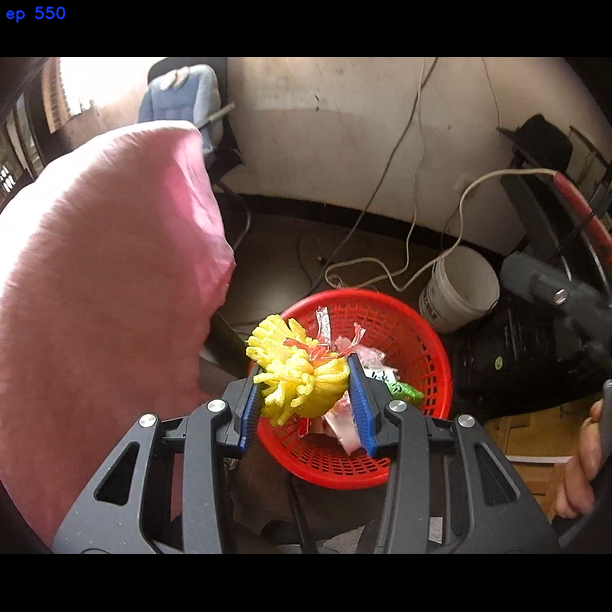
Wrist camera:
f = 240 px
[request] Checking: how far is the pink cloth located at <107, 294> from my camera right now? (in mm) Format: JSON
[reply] {"answer_mm": 112}
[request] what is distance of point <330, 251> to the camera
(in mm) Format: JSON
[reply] {"answer_mm": 1018}
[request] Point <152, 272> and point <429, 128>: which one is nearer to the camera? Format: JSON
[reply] {"answer": "point <152, 272>"}
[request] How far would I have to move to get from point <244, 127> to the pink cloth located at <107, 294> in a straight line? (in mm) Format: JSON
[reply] {"answer_mm": 910}
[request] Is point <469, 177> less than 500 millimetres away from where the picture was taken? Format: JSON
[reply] {"answer": false}
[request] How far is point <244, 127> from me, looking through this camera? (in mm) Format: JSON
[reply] {"answer_mm": 713}
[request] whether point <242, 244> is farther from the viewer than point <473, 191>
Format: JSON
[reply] {"answer": true}
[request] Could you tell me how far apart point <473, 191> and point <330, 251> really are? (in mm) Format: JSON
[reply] {"answer_mm": 684}
